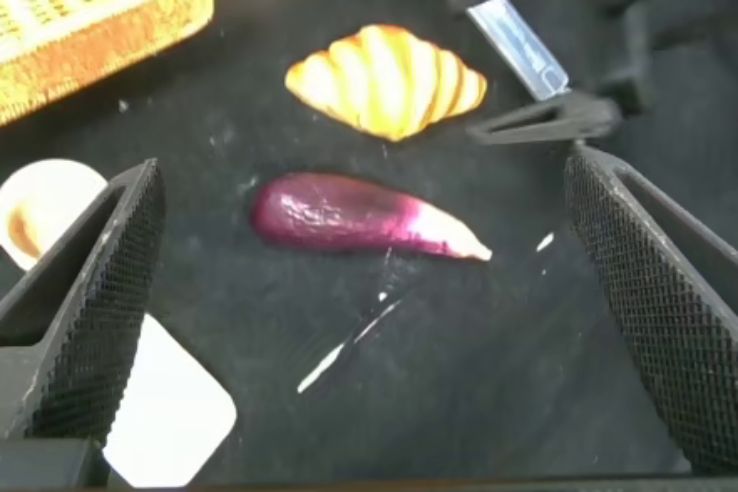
Q1. Does the width of the eggplant fall short of 7.3 cm? (yes/no)
A1. Yes.

Q2. Is the eggplant to the left or right of the cup in the image?
A2. Right.

